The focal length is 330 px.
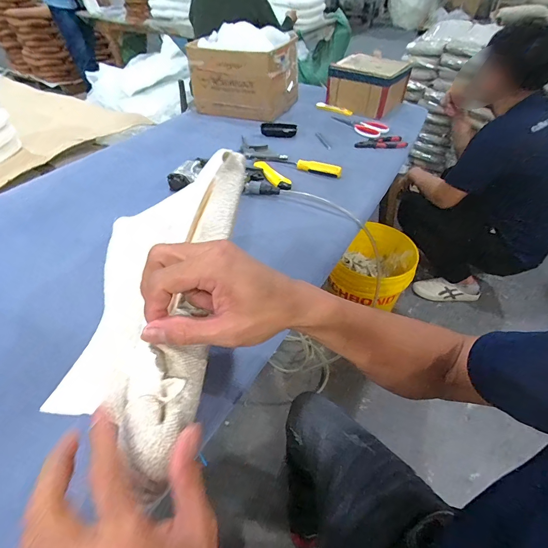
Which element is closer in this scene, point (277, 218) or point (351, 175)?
point (277, 218)

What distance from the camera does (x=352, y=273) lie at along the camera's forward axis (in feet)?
3.697

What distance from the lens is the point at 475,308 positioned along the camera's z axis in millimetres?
1478

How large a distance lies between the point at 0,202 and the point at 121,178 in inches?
10.12

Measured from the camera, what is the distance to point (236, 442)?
109.3 cm

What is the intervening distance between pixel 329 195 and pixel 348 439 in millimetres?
543

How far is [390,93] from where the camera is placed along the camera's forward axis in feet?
3.448

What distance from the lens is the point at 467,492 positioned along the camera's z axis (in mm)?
984

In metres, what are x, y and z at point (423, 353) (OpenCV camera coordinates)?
(0.148, 0.079, 0.328)

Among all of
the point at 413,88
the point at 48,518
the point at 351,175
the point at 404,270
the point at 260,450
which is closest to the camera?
the point at 48,518

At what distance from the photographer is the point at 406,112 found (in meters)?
1.079

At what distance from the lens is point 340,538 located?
48.1cm

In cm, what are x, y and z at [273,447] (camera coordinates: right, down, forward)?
(-0.3, 56.6, 107.5)

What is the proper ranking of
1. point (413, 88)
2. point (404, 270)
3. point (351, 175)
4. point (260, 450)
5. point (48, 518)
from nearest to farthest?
point (48, 518)
point (351, 175)
point (260, 450)
point (404, 270)
point (413, 88)

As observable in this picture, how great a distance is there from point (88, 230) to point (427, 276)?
5.018ft

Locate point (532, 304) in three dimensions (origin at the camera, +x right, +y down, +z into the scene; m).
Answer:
(1.165, 0.136, 1.491)

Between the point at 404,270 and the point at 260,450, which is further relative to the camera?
the point at 404,270

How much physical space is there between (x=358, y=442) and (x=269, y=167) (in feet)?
2.123

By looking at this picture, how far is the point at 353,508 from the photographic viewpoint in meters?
0.515

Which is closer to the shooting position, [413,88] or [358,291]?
[358,291]

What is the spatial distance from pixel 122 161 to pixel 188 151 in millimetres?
176

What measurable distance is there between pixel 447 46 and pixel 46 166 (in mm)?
1703

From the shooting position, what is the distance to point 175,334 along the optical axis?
0.755 feet
